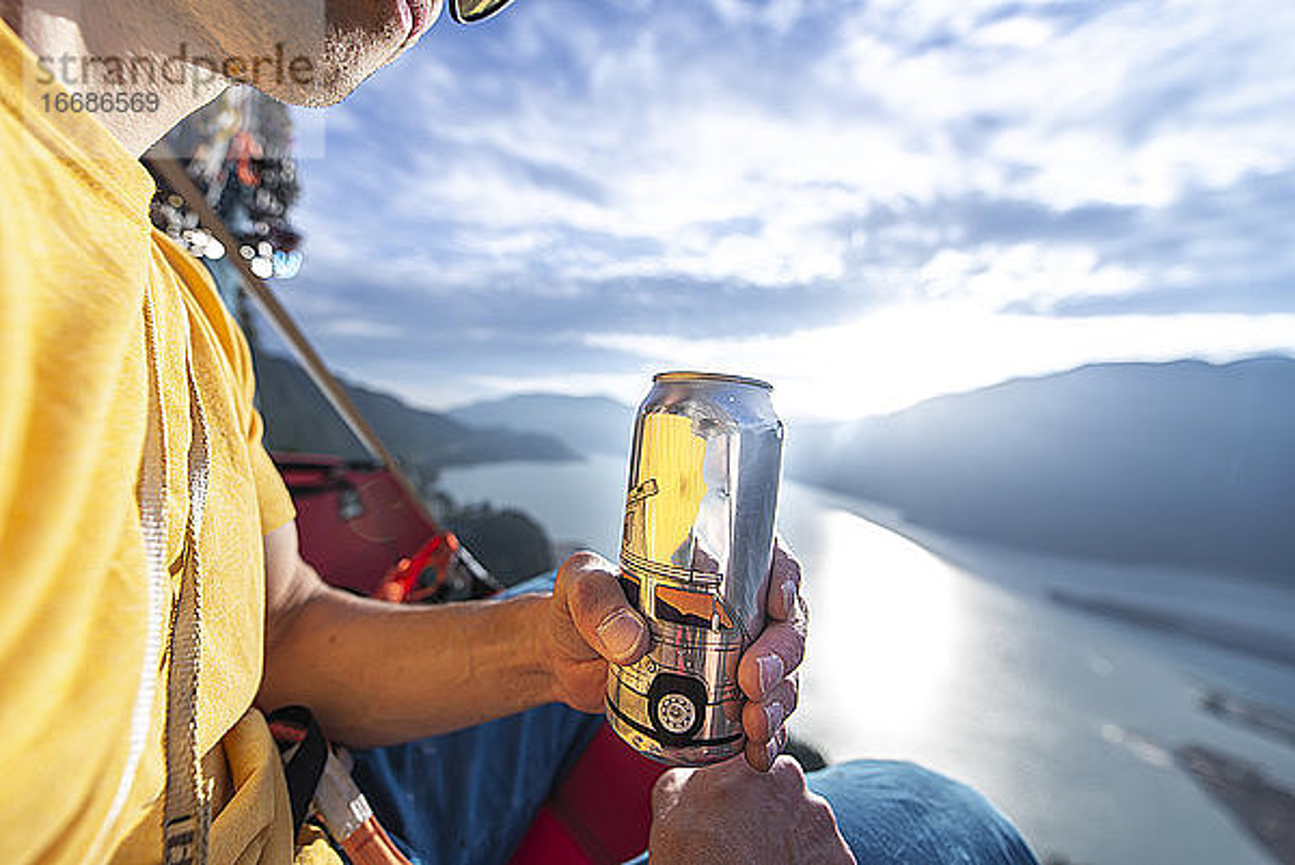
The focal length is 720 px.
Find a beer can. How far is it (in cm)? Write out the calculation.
Position in the image: (698, 559)
Endpoints: (676, 762), (715, 374)
Size in pixels = √((715 − 676)² + (762 − 374)²) = 390 px
Actual size ≈ 16.1 cm
Distance from the camera = focal length × actual size ÷ size in pixels = 720 × 16.1 ÷ 390 = 29.7 cm
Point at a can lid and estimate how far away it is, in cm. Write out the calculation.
Position in the image: (709, 378)
Endpoints: (652, 376), (771, 385)
Size in pixels = √((771 − 652)² + (385 − 376)²) = 119 px
Actual size ≈ 5.1 cm
Distance from the camera = focal length × actual size ÷ size in pixels = 720 × 5.1 ÷ 119 = 30.9 cm
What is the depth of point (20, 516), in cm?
18.2
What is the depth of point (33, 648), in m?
0.180
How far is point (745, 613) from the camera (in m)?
0.300
